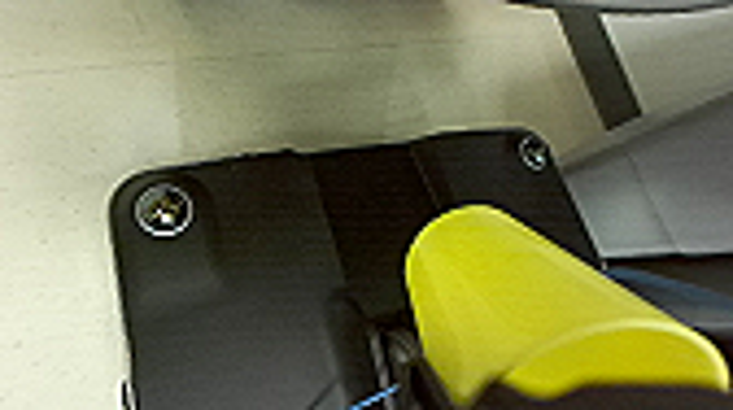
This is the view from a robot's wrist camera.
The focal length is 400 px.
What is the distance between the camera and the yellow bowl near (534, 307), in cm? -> Approximately 12.3 centimetres.
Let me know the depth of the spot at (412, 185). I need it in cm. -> Approximately 58.7 centimetres.
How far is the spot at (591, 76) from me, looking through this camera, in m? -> Approximately 1.184 metres.
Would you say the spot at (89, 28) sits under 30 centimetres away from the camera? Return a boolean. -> False
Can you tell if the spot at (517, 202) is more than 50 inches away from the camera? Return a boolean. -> False
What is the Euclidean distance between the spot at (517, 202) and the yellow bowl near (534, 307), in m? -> Approximately 0.504 metres.
